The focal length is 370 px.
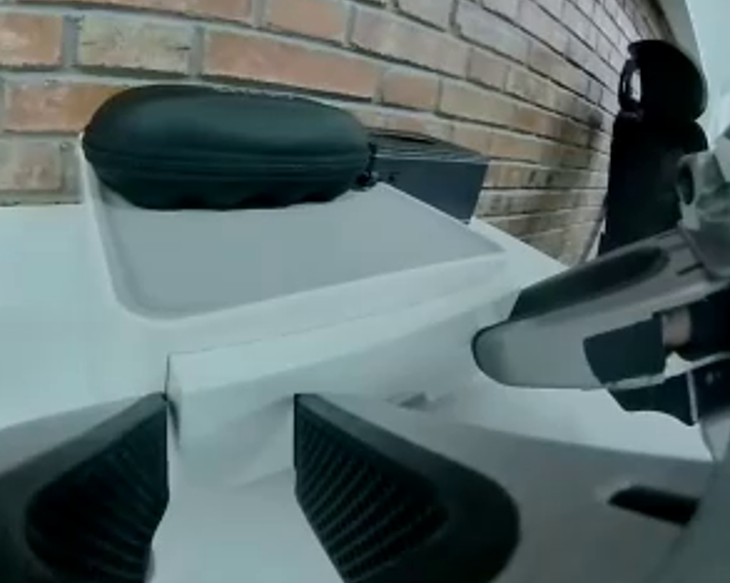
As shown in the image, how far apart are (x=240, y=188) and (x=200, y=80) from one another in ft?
0.73

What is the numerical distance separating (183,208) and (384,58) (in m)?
0.39

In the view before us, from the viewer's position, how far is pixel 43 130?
8.67 inches

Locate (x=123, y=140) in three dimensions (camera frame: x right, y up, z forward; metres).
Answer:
(-0.093, 0.059, 0.118)

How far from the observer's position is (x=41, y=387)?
134 mm

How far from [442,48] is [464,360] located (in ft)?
1.57

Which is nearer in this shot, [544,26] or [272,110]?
[272,110]

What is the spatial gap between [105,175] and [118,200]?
0.01 m

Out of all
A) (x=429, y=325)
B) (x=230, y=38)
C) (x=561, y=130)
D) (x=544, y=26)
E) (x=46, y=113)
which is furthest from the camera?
(x=561, y=130)

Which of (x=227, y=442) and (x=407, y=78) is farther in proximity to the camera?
(x=407, y=78)

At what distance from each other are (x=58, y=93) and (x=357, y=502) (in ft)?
1.15

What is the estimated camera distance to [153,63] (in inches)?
10.04

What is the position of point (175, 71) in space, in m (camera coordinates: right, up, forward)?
(-0.162, 0.202, 0.272)

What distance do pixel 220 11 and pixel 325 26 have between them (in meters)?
0.12

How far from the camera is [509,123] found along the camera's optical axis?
675 mm

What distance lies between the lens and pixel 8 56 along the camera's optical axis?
16.8 cm

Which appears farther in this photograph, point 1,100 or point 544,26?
point 544,26

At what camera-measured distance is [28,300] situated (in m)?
0.17

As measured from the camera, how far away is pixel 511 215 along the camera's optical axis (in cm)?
85.9

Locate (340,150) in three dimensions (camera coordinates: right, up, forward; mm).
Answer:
(-10, 72, 188)

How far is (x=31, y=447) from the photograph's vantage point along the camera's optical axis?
5.2cm

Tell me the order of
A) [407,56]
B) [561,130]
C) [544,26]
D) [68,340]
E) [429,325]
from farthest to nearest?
[561,130]
[544,26]
[407,56]
[68,340]
[429,325]

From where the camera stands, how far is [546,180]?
0.90 m
